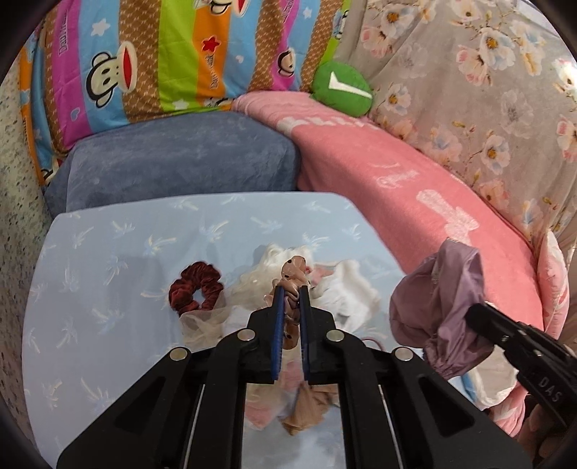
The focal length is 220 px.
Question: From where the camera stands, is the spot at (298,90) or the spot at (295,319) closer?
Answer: the spot at (295,319)

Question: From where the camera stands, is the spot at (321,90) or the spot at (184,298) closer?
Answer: the spot at (184,298)

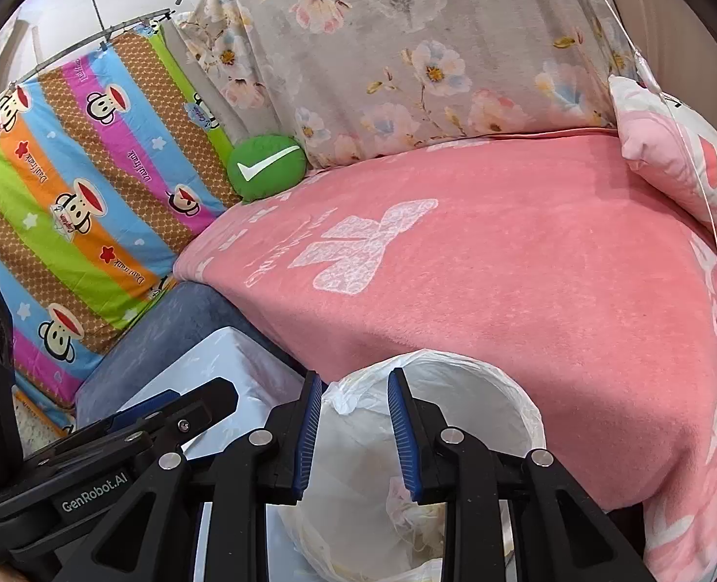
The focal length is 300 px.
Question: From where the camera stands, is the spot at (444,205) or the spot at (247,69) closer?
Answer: the spot at (444,205)

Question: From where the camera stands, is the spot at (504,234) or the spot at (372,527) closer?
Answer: the spot at (372,527)

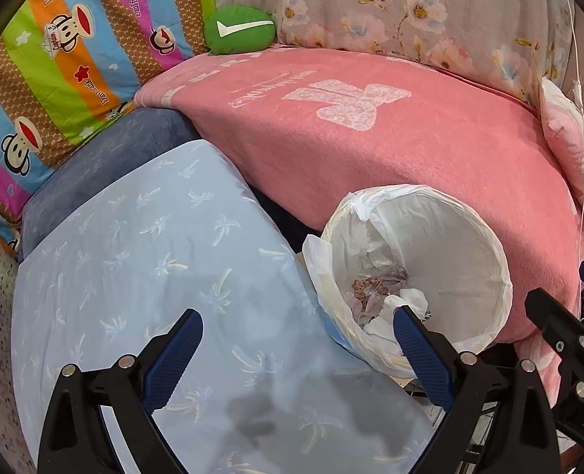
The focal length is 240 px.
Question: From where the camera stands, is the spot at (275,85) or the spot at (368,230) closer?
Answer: the spot at (368,230)

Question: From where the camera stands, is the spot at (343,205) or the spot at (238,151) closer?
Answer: the spot at (343,205)

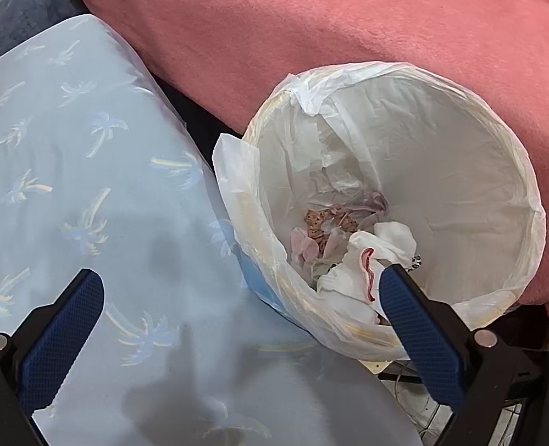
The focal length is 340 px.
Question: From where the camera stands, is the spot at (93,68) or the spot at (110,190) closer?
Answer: the spot at (110,190)

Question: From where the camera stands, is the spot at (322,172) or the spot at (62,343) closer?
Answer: the spot at (62,343)

